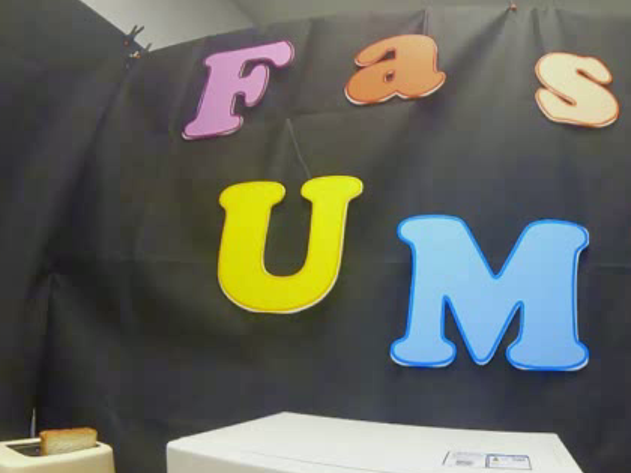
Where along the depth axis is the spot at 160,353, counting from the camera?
0.987 m.
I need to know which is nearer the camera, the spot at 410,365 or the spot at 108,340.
The spot at 410,365.
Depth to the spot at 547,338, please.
0.744 m.
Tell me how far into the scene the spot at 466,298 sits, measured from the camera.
0.822 m.
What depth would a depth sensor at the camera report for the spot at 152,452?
0.907 m.
